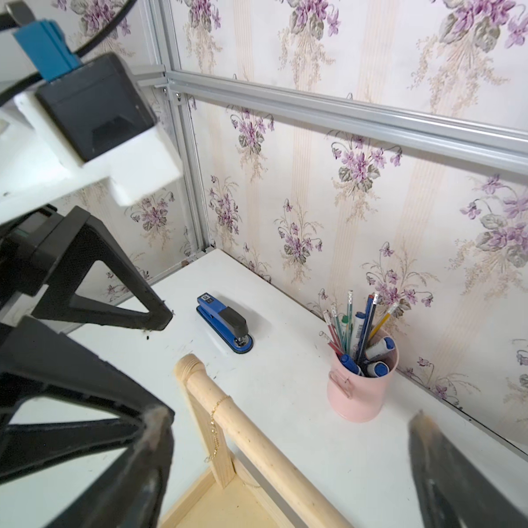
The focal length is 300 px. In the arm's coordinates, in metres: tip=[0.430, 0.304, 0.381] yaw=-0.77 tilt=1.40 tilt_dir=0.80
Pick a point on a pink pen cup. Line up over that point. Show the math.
Pink pen cup: pixel (354, 393)
Going straight down, the gripper lands: below the image
Error right in the image ≈ 0.096 m
Error up in the image ≈ 0.190 m
Image right, in the arm's axes = (cos(yaw), sin(yaw)) = (cos(-0.77), sin(-0.77)) = (0.718, -0.696)
Image up, in the arm's axes = (-sin(yaw), cos(yaw)) = (0.696, 0.718)
Move = error right × image right + error up × image up = 0.096 × (0.718, -0.696) + 0.190 × (0.696, 0.718) = (0.201, 0.070) m
Goal = tip + move = (0.430, 0.304) + (0.201, 0.070) = (0.631, 0.374) m
Distance to move = √(0.201² + 0.070²) = 0.213 m
Lined up to begin with (within 0.02 m)? 0.213 ≥ 0.02, so no
